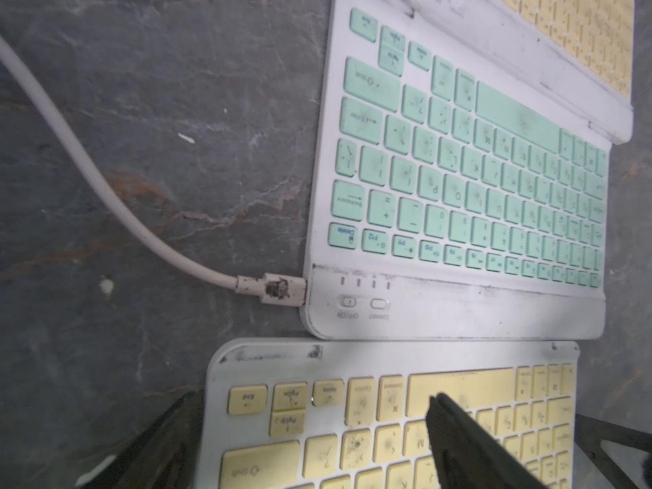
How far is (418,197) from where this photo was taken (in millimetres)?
138

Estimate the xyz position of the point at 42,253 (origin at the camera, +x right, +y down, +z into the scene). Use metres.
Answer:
(-0.084, 0.002, 0.077)

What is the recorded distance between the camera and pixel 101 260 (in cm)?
8.3

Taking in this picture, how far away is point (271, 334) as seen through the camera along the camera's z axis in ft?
0.354

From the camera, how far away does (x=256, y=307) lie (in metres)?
0.105

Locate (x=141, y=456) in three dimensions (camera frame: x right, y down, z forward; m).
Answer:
(-0.044, 0.047, 0.063)

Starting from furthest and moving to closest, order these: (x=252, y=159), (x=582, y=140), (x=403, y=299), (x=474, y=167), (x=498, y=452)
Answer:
(x=582, y=140) > (x=474, y=167) > (x=403, y=299) > (x=252, y=159) > (x=498, y=452)

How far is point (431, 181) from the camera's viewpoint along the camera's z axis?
141 millimetres

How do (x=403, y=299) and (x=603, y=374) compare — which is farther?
(x=603, y=374)

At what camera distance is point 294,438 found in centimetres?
10.8

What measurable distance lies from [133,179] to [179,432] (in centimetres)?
7.5

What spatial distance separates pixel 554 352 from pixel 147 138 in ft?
0.837

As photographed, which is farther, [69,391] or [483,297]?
[483,297]

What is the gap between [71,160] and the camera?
81 millimetres

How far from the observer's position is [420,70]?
0.138 m

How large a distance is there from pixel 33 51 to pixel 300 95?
8.4cm

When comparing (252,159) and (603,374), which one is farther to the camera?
(603,374)

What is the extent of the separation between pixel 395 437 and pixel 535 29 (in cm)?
24.2

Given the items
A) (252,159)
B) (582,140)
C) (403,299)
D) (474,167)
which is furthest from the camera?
(582,140)

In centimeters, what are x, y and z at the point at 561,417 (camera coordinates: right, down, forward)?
(16.0, 11.1, 19.0)

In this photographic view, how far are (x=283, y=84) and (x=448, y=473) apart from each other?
13.9 centimetres

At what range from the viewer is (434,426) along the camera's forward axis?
90 millimetres
